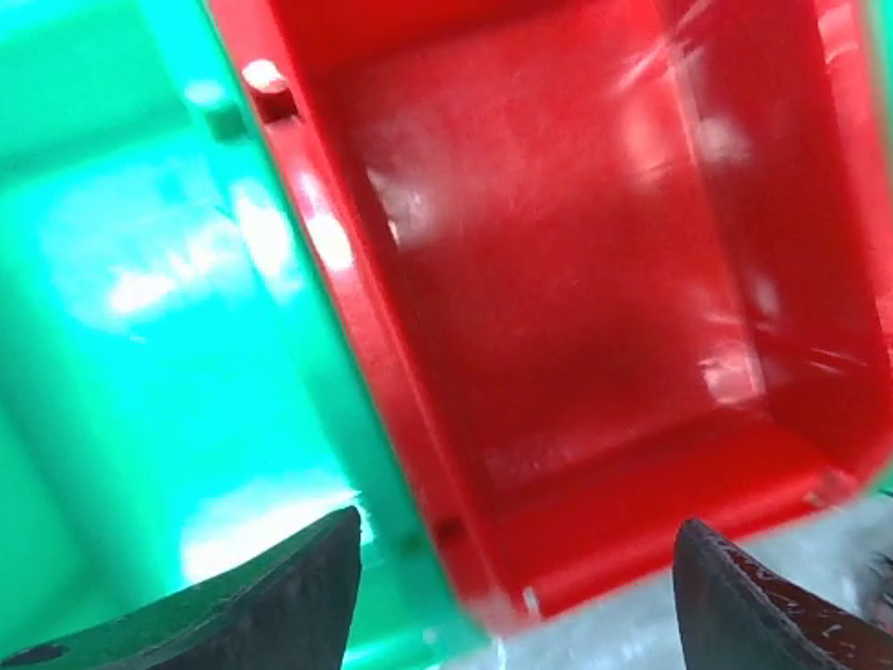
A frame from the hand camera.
What forward distance along the approach axis separates the fingertips from the glossy red bin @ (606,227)? [metres]
=> The glossy red bin is 0.110 m ahead.
how much to nudge the hand left or right for the glossy red bin
[metres]
=> Approximately 0.023 m to the right.
